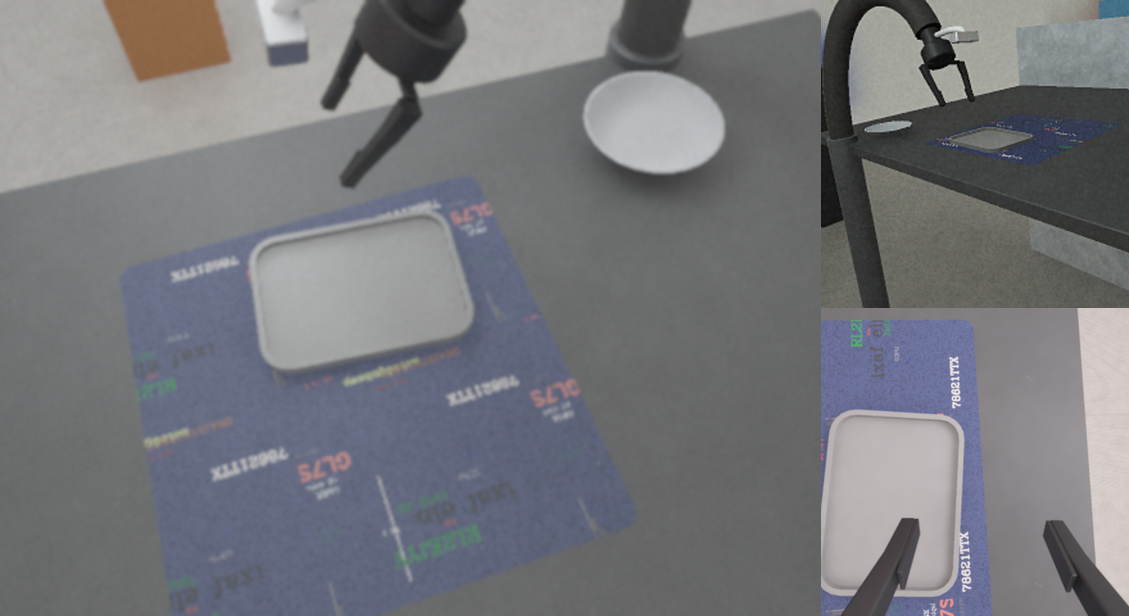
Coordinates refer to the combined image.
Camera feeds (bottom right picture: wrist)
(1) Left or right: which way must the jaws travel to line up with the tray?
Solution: Left.
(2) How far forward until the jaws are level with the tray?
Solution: 0.101 metres.
